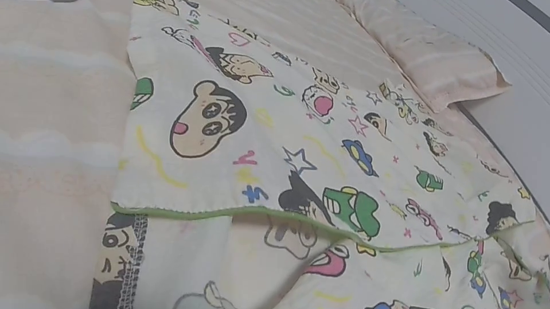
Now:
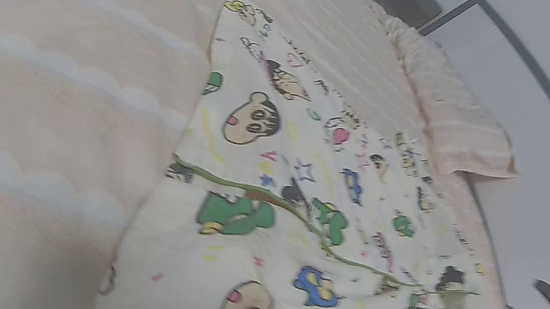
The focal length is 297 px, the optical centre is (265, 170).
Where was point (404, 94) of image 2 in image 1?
[370, 46]
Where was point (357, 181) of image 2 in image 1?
[362, 149]
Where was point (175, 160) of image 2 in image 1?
[115, 210]
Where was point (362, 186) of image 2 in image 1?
[370, 153]
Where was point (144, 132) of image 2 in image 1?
[59, 188]
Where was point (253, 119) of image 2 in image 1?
[207, 118]
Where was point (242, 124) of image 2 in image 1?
[195, 128]
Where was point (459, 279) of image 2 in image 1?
[509, 212]
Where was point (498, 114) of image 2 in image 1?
[466, 34]
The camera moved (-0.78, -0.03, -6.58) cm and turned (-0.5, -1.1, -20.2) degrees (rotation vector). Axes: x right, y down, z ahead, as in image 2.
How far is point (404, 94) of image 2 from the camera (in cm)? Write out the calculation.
Same point in image 1: (370, 46)
Lens distortion: too large to triangulate
Depth by eye ≈ 76.3 cm
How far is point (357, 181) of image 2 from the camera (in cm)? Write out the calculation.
Same point in image 1: (362, 149)
Lens distortion: small
With the camera's turn undone = (362, 149) rotated by (0.5, 1.1, 20.2) degrees = (370, 182)
Disparity in x = 370 - 357 = 13 px
Pixels from centre = 370 - 265 = 105 px
Depth = (focal length · move right - pixels from centre · move ahead) / disparity = (297 · (-0.78) - 105 · (-6.58)) / 13 = (-231.66 - (-690.9)) / 13 = 459.24 / 13 = 35.3 cm
